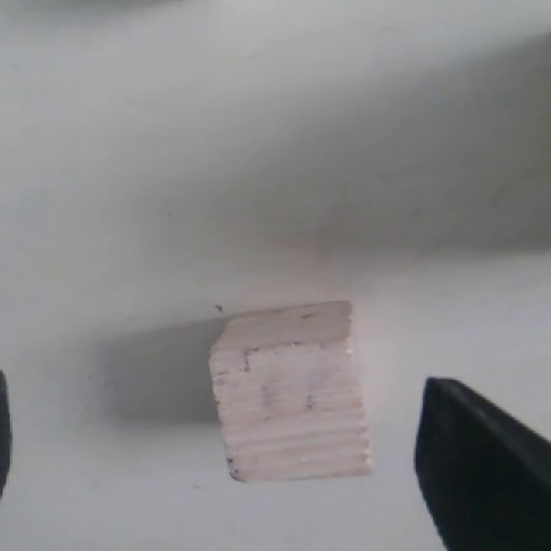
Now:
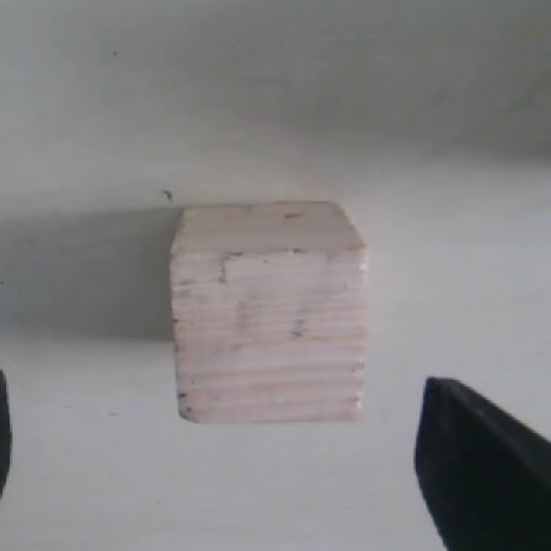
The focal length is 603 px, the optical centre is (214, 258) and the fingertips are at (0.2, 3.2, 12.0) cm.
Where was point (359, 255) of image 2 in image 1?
[345, 342]
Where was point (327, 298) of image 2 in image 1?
[327, 377]
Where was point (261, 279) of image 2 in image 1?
[275, 367]
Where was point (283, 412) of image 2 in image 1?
[309, 470]
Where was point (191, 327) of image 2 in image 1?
[229, 407]
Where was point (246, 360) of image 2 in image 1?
[274, 430]
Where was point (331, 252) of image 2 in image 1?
[323, 342]
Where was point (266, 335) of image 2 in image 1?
[286, 409]
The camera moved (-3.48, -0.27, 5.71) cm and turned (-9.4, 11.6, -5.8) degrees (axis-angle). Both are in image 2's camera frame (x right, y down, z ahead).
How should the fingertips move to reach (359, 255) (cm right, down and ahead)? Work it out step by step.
Same point in image 1: (345, 342)
Lens distortion: small
With the camera's turn undone = (345, 342) rotated by (9.4, -11.6, 5.8) degrees = (216, 248)
Parallax in x = 216 − 359 = -143 px
Pixels from centre = 216 − 214 = 2 px
Depth = (focal length × move right − pixels from centre × move ahead) / parallax = (603 × (-3.48) − 2 × 5.71) / (-143) = (-2098.44 − 11.42) / (-143) = -2109.86 / (-143) = 14.8 cm
Right of the camera = (x − centre x) × depth / focal length = (359 − 214) × 14.8 / 603 = 3.6 cm
Down from the camera = (y − centre y) × depth / focal length = (255 − 258) × 14.8 / 603 = -0.1 cm
From the fingertips = (right, down, depth) − fingertips = (3.6, -0.1, 14.8) − (0.2, 3.2, 12.0) = (3.4, -3.3, 2.8) cm
If I closed now, would that point be between the fingertips? no
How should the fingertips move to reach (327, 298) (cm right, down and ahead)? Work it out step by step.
Same point in image 1: (327, 377)
Lens distortion: small
With the camera's turn undone = (327, 377) rotated by (9.4, -11.6, 5.8) degrees = (195, 280)
Parallax in x = 195 − 327 = -132 px
Pixels from centre = 195 − 214 = -19 px
Depth = (focal length × move right − pixels from centre × move ahead) / parallax = (603 × (-3.48) − (-19) × 5.71) / (-132) = (-2098.44 − (-108.49)) / (-132) = -1989.95 / (-132) = 15.1 cm
Right of the camera = (x − centre x) × depth / focal length = (327 − 214) × 15.1 / 603 = 2.8 cm
Down from the camera = (y − centre y) × depth / focal length = (298 − 258) × 15.1 / 603 = 1.0 cm
From the fingertips = (right, down, depth) − fingertips = (2.8, 1.0, 15.1) − (0.2, 3.2, 12.0) = (2.6, -2.2, 3.1) cm
If I closed now, would that point be between the fingertips? no
